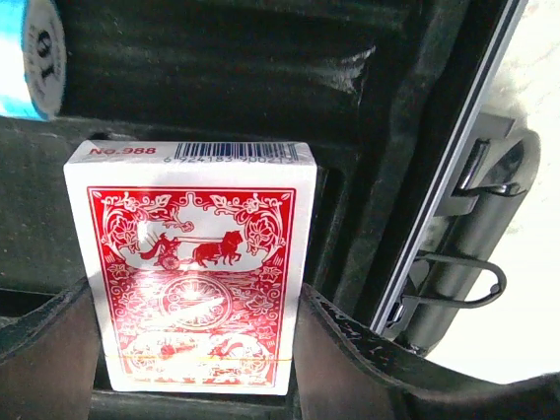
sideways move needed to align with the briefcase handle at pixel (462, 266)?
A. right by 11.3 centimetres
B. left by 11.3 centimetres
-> A.
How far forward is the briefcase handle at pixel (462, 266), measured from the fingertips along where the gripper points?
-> 2.8 centimetres
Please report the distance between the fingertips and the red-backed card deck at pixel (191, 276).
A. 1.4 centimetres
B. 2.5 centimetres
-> B.
